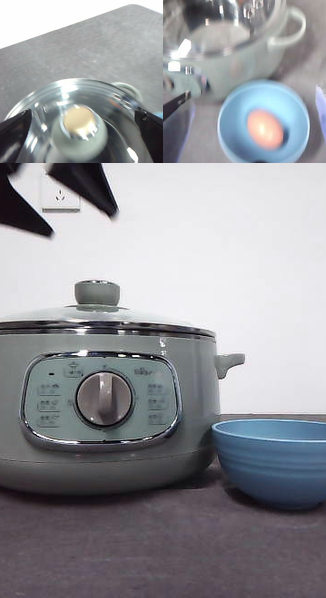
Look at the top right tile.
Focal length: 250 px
How much is the width of the pale orange-brown egg at (264, 128) (mm)?
Answer: 59
Depth reading at the pale orange-brown egg at (264, 128) (mm)?
Answer: 343
